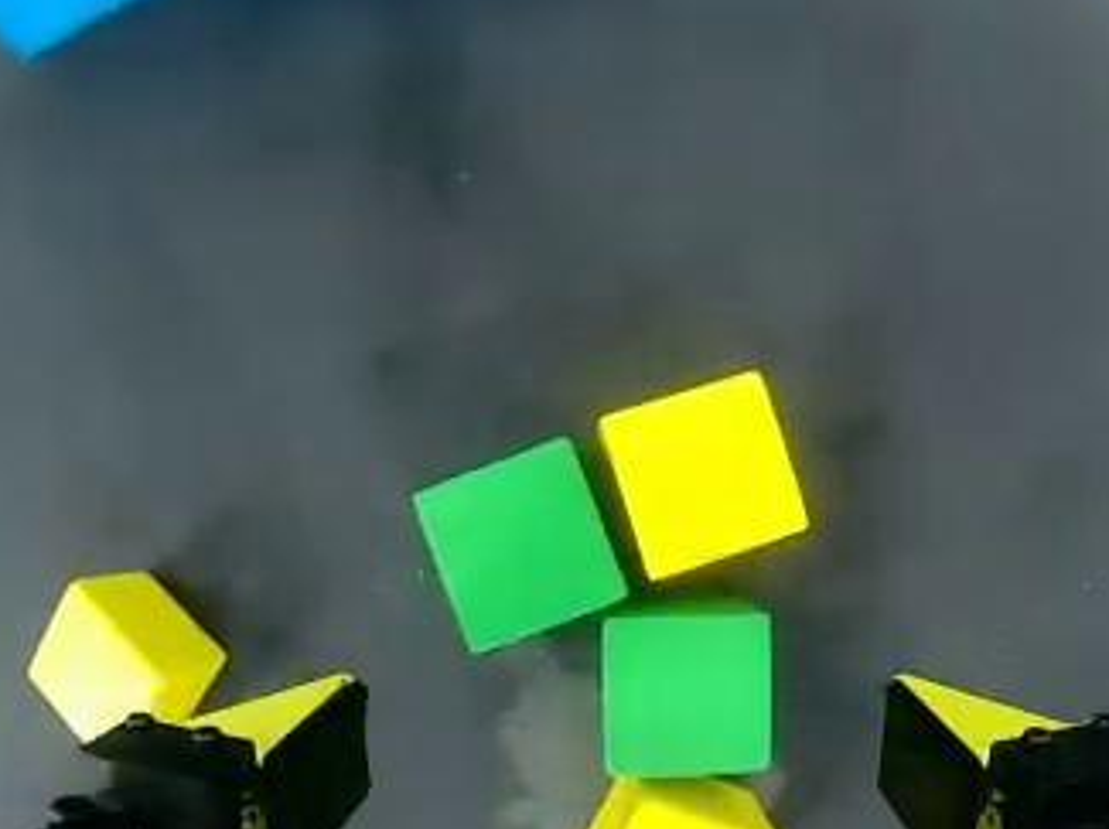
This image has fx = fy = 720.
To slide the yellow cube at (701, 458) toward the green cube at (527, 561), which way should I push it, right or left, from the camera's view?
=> left
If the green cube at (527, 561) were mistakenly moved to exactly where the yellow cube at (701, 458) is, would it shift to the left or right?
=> right
